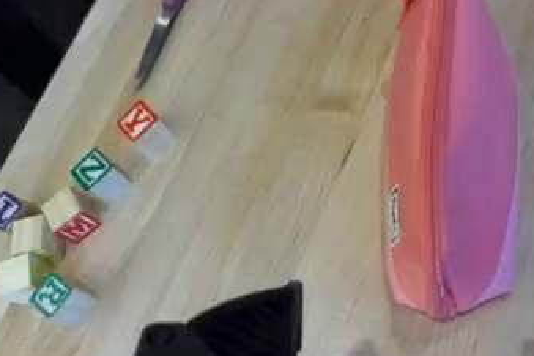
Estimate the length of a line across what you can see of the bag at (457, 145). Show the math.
Real size ≈ 8.6 cm
Endpoints: (386, 145), (517, 145)
Size in the image = 517 - 386 = 131 px
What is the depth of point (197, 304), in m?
0.434
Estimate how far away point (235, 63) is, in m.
0.498
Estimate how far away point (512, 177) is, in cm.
36.2
